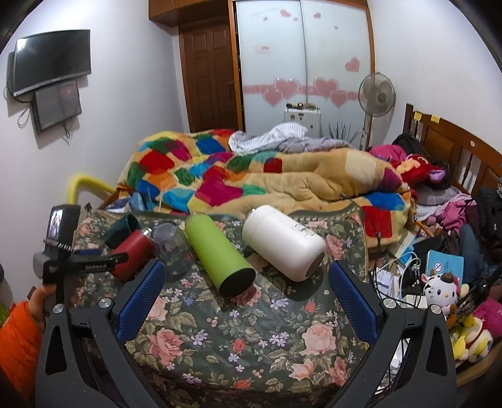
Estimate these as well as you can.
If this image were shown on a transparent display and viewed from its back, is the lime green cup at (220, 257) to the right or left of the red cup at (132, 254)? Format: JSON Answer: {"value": "left"}
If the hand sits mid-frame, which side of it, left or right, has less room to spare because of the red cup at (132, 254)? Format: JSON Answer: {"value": "left"}
